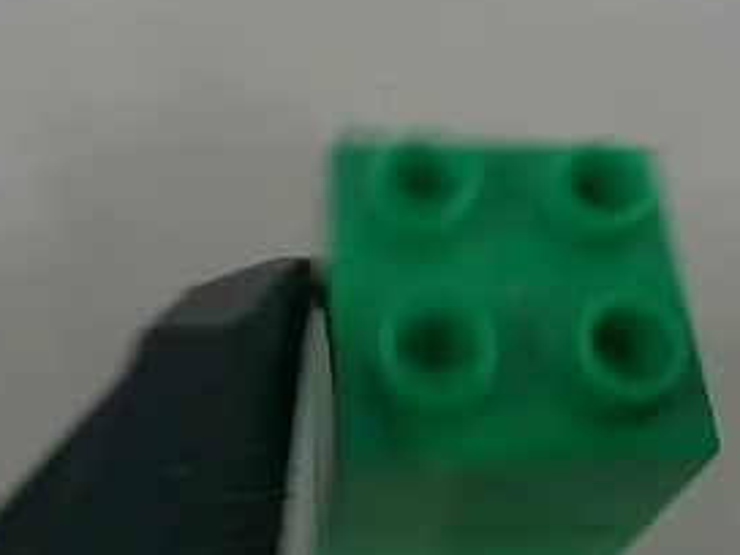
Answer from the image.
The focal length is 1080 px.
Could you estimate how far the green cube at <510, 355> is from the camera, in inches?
3.5 in
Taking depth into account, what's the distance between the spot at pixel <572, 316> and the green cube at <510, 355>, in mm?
6 mm
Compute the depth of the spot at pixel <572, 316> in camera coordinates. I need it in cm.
9.0 cm
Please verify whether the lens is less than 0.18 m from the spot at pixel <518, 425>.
yes
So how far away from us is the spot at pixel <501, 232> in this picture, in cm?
9.5 cm
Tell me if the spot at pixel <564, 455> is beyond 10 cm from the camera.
no
